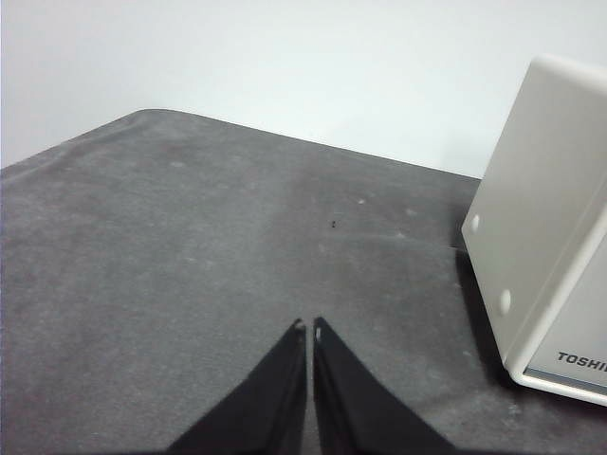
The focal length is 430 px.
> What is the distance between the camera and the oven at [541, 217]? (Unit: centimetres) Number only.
27.9
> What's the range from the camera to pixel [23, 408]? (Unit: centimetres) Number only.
23.0
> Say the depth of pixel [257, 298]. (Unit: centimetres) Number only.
34.5
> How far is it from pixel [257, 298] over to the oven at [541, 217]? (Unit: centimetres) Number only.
21.2
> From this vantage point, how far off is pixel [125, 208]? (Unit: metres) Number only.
0.431
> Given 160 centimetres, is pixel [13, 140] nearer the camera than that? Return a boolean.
true
